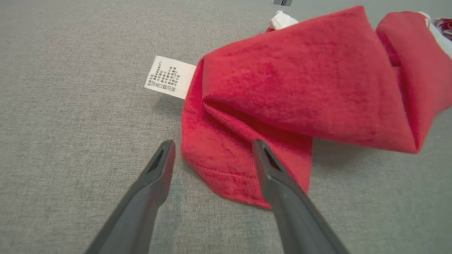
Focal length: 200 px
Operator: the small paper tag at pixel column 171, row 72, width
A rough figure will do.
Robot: ~3 cm
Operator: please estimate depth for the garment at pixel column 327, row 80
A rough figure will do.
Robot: ~11 cm
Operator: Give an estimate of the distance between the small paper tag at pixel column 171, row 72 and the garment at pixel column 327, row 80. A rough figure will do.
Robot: ~10 cm
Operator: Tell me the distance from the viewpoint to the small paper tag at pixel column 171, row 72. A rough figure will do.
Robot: ~14 cm
